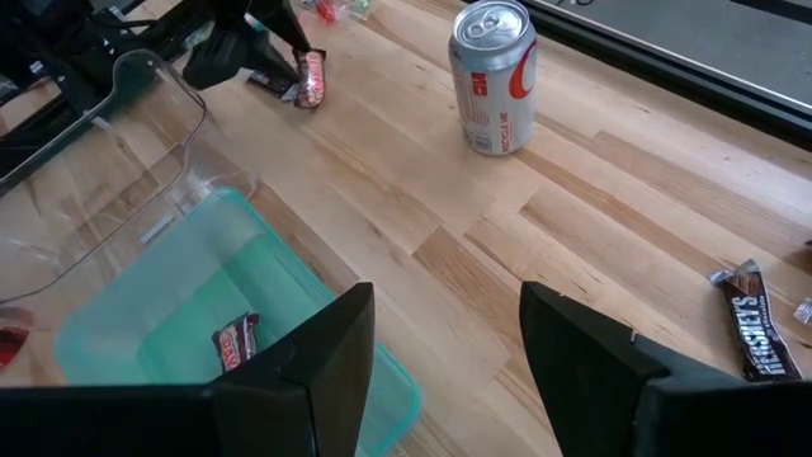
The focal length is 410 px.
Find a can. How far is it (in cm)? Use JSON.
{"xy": [491, 43], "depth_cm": 28.7}
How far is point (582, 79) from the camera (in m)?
0.408
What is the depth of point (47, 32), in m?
0.460
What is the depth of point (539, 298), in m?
0.092
